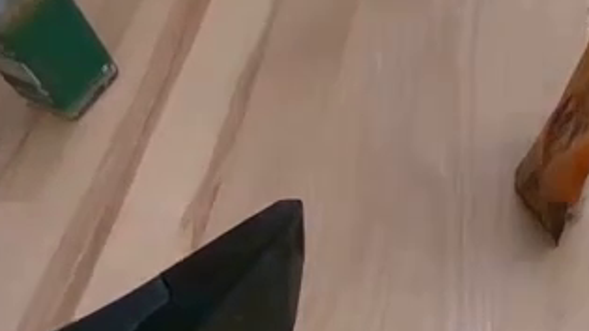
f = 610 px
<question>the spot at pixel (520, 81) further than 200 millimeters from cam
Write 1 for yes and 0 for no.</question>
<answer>1</answer>
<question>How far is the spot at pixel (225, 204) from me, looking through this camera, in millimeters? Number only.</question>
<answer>311</answer>
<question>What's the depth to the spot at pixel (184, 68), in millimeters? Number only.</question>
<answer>366</answer>
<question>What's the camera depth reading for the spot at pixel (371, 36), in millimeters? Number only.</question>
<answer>350</answer>
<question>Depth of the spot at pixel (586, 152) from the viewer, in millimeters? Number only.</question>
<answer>202</answer>
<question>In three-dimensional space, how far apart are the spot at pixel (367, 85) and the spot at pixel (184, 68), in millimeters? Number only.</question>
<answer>110</answer>
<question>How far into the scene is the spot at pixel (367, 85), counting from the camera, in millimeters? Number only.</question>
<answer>332</answer>
